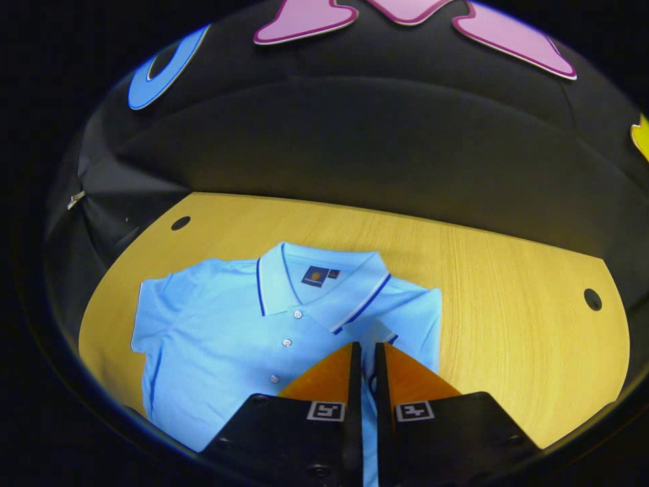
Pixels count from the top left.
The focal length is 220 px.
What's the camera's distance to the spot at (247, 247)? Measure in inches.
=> Somewhere near 13.6 inches.
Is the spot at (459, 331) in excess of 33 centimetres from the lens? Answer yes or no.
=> No.
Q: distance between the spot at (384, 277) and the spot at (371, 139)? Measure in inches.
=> The distance is about 7.9 inches.
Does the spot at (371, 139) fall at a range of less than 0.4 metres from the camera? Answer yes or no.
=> Yes.
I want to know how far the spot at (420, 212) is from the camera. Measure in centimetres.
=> Maybe 32.9 centimetres.
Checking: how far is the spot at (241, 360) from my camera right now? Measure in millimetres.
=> I'd estimate 191 millimetres.
